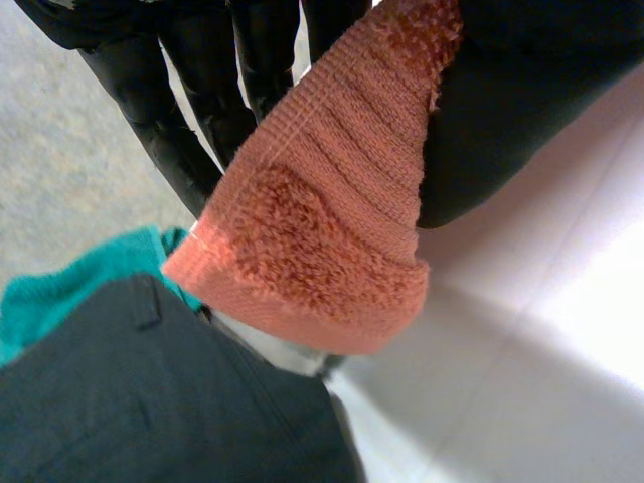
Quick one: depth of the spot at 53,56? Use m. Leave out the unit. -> 0.497
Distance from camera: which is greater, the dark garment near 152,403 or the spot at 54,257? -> spot at 54,257
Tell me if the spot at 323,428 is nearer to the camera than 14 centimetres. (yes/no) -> no
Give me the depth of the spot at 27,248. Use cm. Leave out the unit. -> 53.6
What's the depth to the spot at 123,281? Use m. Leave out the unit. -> 0.254
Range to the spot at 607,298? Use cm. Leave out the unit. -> 16.3
